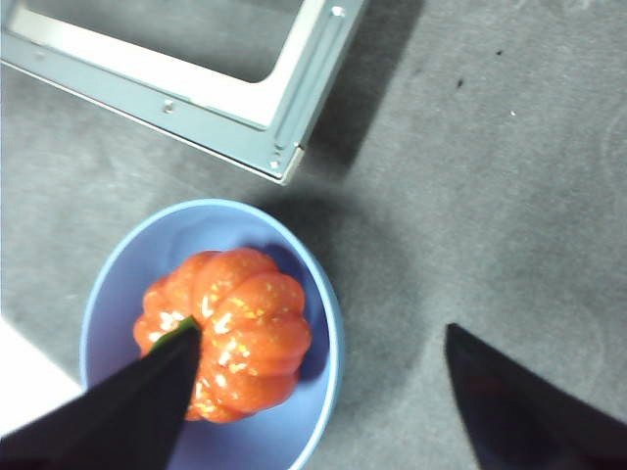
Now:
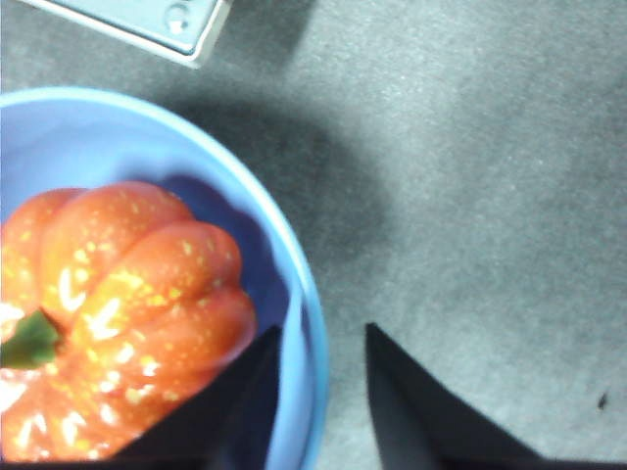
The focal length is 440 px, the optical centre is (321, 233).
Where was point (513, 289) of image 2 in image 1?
[496, 334]
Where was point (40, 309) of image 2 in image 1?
[191, 315]
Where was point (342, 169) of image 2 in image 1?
[377, 243]
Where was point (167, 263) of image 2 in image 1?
[257, 294]
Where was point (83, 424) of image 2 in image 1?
[206, 382]
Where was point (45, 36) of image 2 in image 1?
[206, 158]
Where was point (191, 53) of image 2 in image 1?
[280, 178]
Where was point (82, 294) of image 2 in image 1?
[213, 308]
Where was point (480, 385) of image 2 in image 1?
hidden
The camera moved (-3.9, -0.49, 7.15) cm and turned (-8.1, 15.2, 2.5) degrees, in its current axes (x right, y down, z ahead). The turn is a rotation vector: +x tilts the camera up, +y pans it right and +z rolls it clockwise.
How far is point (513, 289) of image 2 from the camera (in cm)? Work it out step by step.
Same point in image 1: (496, 334)
Lens distortion: small
Corrected for the turn = (496, 334) rotated by (8.1, -15.2, -2.5) degrees = (371, 261)
Parallax in x = 371 - 513 = -142 px
Pixels from centre = 371 - 321 = 50 px
Depth = (focal length × move right - pixels from centre × move ahead) / parallax = (440 × (-3.9) - 50 × 7.15) / (-142) = (-1716 - 357.5) / (-142) = -2073.5 / (-142) = 14.6 cm
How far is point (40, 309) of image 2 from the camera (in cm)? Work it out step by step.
Same point in image 1: (191, 315)
Lens distortion: small
Corrected for the turn = (191, 315) rotated by (8.1, -15.2, -2.5) degrees = (56, 267)
Parallax in y = 267 - 309 = -42 px
Pixels from centre = 267 - 233 = 34 px
Depth = (focal length × move down - pixels from centre × move ahead) / parallax = (440 × (-0.49) - 34 × 7.15) / (-42) = (-215.6 - 243.1) / (-42) = -458.7 / (-42) = 10.9 cm
